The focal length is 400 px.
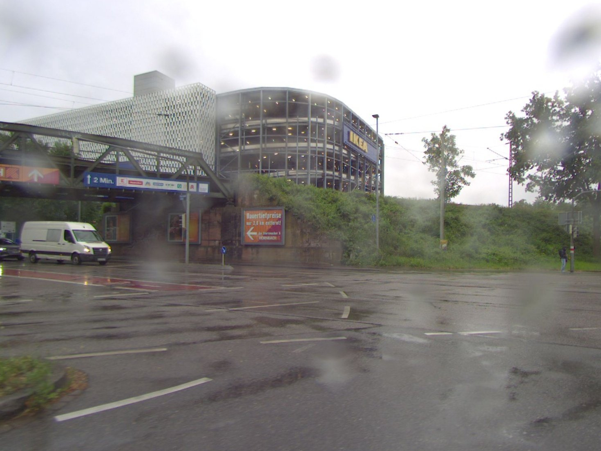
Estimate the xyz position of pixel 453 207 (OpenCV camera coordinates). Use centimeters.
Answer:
(1655, -182, 4346)

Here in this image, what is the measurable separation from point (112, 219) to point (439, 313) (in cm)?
3726

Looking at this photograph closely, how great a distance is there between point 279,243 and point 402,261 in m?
9.36

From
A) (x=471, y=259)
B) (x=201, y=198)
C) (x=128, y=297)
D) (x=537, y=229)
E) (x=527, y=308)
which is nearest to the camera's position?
(x=527, y=308)

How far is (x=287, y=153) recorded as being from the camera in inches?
3086

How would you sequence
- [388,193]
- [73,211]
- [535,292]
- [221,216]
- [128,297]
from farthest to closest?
[73,211], [388,193], [221,216], [535,292], [128,297]

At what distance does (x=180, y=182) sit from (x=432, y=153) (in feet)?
75.3

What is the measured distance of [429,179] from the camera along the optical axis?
3877 cm

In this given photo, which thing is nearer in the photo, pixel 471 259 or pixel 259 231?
pixel 471 259

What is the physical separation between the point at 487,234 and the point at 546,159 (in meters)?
10.4

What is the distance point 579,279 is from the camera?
55.6 feet

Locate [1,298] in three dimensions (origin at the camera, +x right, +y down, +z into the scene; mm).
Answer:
(-7496, 1764, 10137)

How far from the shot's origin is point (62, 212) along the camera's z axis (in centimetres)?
5998

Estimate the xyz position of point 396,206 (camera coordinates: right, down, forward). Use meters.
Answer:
(9.03, -1.69, 37.76)

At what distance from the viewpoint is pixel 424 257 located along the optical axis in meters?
27.9

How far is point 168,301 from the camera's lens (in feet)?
32.6

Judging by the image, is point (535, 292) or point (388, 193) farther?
point (388, 193)

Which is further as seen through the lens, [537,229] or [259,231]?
[537,229]

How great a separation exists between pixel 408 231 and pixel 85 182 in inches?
978

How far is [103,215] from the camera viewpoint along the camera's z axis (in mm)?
39646

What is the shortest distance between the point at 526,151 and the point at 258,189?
30.0 metres

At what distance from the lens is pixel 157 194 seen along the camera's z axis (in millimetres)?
35714

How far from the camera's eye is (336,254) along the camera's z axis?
28785 millimetres
